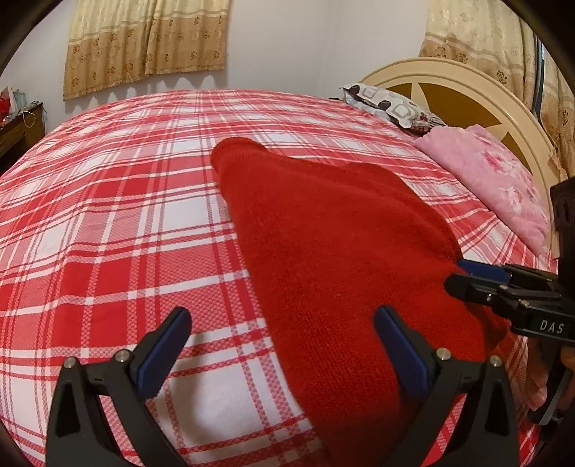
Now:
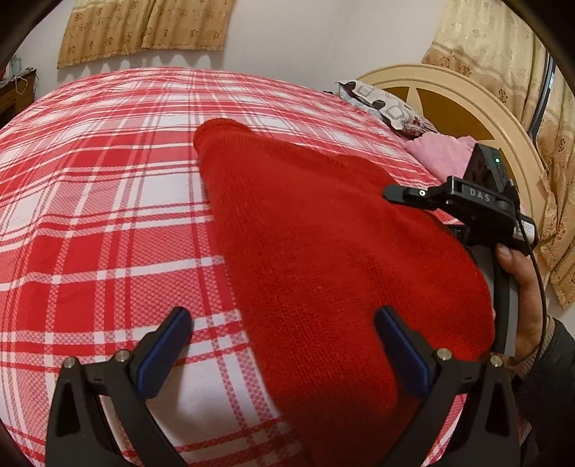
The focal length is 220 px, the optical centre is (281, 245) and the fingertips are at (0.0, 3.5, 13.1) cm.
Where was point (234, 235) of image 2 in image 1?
[259, 248]
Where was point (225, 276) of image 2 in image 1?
[246, 289]
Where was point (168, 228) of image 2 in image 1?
[190, 249]
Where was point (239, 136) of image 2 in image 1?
[255, 153]
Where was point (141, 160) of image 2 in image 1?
[159, 187]
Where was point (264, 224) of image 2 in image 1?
[286, 237]
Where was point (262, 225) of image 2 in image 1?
[285, 238]
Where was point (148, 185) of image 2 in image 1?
[169, 210]
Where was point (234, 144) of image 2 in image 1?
[251, 161]
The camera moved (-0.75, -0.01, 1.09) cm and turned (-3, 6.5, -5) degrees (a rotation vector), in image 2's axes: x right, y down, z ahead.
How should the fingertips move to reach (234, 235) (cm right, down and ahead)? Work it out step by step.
In image 1: (259, 248)
Lens distortion: small
Without the rotation = (259, 248) rotated by (3, -6.5, 5) degrees = (234, 233)
Parallax in y = 233 - 235 = -2 px, too small to triangulate
Depth ~ 11.5 cm
Right of the camera = (x - centre x) * depth / focal length = (234 - 281) * 11.5 / 220 = -2.5 cm
Down from the camera = (y - centre y) * depth / focal length = (235 - 245) * 11.5 / 220 = -0.5 cm
Offset = (right, down, depth) - fingertips = (-2.5, -0.5, 11.5) - (0.0, 3.5, 13.1) = (-2.5, -4.0, -1.6) cm
If I closed now, would that point be between the fingertips? no
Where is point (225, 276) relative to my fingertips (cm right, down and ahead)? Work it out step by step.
In image 1: (246, 289)
Lens distortion: small
Without the rotation = (246, 289) rotated by (3, -6.5, 5) degrees = (217, 274)
Parallax in x = 217 - 225 = -8 px, too small to triangulate
Depth ~ 13.5 cm
Right of the camera = (x - centre x) * depth / focal length = (225 - 281) * 13.5 / 220 = -3.4 cm
Down from the camera = (y - centre y) * depth / focal length = (276 - 245) * 13.5 / 220 = 1.9 cm
Offset = (right, down, depth) - fingertips = (-3.4, 1.9, 13.5) - (0.0, 3.5, 13.1) = (-3.4, -1.6, 0.4) cm
If I closed now, would that point be between the fingertips? maybe
